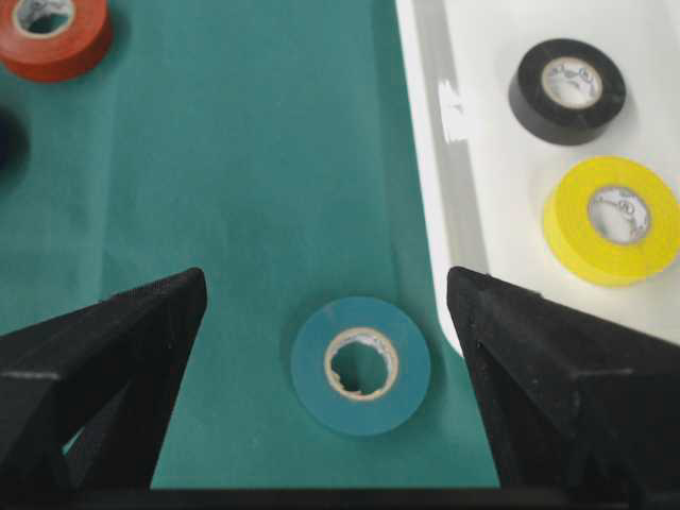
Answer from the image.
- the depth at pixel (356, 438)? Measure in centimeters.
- 34.7 centimeters
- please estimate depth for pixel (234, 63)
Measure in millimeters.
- 425 millimeters
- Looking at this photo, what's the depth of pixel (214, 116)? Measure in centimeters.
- 41.1 centimeters
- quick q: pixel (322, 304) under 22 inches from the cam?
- yes
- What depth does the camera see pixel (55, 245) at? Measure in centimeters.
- 37.2 centimeters
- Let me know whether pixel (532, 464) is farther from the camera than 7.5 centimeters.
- yes
